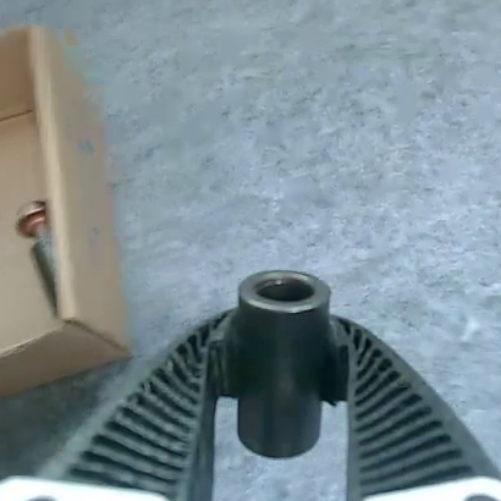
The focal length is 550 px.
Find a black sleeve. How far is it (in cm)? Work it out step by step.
Position in the image: (277, 411)
Endpoints: (272, 272), (287, 457)
Size in the image = √((287 − 272)² + (457 − 272)²) = 186 px
True size ≈ 3.8 cm
Depth = focal length × true size / size in the image = 550 × 3.8 / 186 = 11.2 cm
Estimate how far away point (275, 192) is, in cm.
26.0
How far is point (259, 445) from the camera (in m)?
0.12
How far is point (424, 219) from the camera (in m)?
0.24
